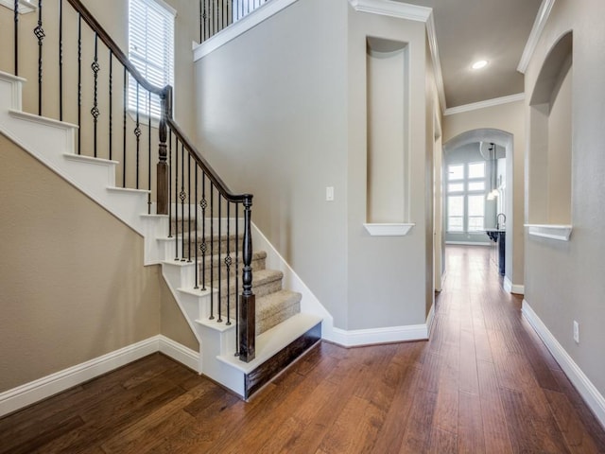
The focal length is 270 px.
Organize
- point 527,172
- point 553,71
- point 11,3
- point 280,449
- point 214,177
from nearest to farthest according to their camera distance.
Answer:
point 280,449 < point 214,177 < point 11,3 < point 553,71 < point 527,172

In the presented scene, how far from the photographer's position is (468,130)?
4.25m

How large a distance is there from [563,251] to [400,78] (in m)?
1.95

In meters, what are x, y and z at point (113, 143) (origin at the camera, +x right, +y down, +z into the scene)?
(-1.99, -0.88, 2.81)

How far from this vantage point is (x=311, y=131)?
2449 millimetres

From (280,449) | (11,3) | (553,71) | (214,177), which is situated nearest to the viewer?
(280,449)

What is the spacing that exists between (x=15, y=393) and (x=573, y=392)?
3348 mm

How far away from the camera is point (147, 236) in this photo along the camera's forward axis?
6.94 ft

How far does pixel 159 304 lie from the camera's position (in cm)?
221

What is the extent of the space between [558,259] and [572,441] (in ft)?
4.52

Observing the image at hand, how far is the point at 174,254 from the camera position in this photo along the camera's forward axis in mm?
2154

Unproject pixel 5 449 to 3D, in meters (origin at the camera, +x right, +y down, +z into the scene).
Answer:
(-1.42, 1.06, 1.27)

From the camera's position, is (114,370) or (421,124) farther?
(421,124)

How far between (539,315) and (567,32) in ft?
7.87

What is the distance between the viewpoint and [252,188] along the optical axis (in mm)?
2922

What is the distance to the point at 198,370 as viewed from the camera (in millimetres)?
1894

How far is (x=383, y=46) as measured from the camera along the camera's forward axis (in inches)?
93.9

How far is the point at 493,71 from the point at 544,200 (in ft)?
5.61

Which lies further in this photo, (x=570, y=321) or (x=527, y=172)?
(x=527, y=172)

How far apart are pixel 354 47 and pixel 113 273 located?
8.50ft

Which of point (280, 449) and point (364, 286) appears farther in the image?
point (364, 286)

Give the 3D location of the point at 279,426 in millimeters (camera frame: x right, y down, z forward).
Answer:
(-123, 1054, 1412)

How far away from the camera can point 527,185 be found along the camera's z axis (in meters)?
3.10
